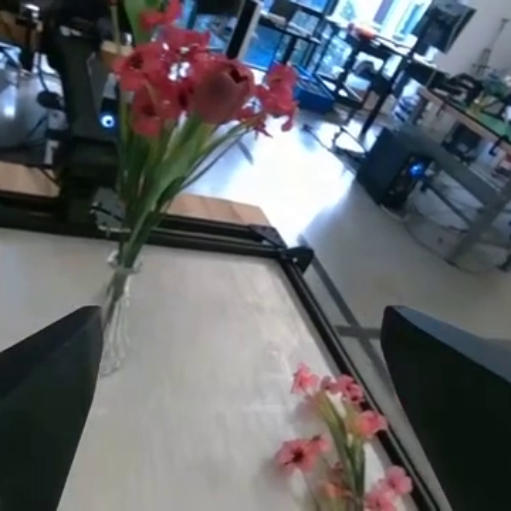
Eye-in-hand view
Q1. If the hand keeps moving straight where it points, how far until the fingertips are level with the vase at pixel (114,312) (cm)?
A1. 33.1 centimetres

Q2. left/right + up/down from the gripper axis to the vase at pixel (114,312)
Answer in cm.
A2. left by 11.2 centimetres and down by 17.4 centimetres

